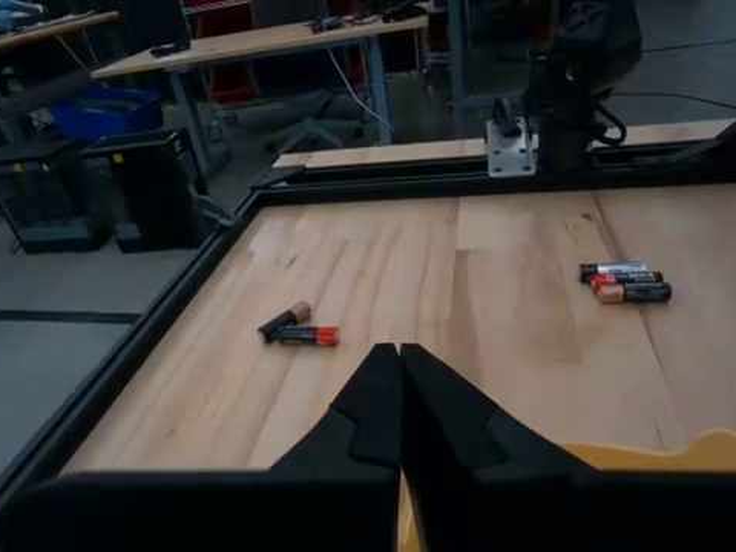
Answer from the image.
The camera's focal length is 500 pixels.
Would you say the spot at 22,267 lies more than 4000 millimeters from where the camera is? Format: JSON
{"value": false}
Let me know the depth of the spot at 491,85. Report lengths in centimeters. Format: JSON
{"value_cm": 295.1}
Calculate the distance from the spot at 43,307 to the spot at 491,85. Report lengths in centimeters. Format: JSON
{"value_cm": 263.6}
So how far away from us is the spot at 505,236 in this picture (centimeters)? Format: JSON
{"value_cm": 49.3}
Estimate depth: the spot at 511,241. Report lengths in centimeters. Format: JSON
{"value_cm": 48.6}
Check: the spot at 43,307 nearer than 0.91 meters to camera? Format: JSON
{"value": false}
